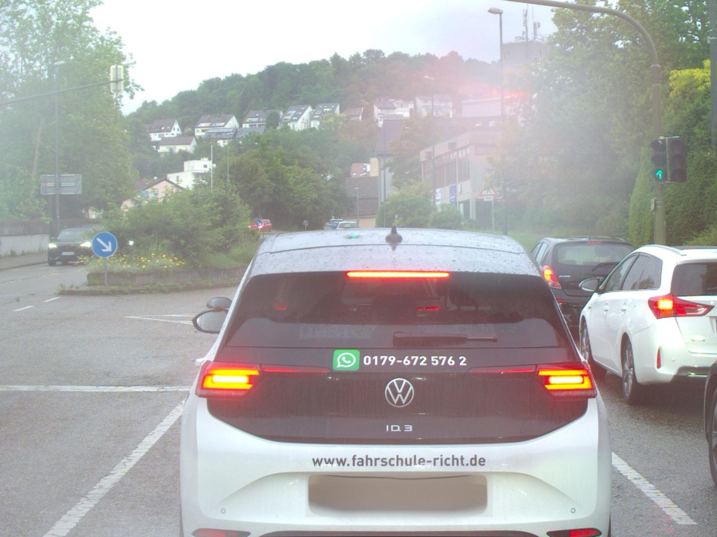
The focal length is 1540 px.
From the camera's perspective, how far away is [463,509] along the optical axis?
18.7 feet

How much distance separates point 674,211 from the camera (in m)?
29.1

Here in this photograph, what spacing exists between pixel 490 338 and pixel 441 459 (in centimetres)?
52

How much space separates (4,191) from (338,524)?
2706 inches

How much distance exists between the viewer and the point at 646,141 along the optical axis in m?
43.5

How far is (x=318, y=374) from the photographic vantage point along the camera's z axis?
5.76 metres

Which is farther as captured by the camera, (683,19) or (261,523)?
(683,19)

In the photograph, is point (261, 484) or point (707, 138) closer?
point (261, 484)

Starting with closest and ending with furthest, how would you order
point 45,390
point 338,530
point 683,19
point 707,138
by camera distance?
point 338,530, point 45,390, point 707,138, point 683,19

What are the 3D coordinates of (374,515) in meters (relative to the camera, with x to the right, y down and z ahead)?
(0.06, 0.91, 5.70)

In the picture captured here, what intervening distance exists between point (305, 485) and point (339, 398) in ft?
1.16

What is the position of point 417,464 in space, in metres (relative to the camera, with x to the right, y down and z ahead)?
(0.22, 0.73, 5.73)

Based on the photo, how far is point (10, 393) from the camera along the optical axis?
1472cm

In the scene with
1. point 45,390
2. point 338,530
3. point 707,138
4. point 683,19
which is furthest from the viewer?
point 683,19

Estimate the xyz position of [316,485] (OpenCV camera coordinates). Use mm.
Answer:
(-156, 804, 5729)

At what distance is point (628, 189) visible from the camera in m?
40.6

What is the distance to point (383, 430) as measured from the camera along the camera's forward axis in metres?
5.77

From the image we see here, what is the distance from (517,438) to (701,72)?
45037 mm

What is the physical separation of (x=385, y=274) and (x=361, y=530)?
0.96 meters

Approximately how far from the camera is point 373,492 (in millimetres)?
5702

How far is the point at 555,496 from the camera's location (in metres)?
5.74

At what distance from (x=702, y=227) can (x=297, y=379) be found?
89.9 ft

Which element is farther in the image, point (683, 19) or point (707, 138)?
point (683, 19)
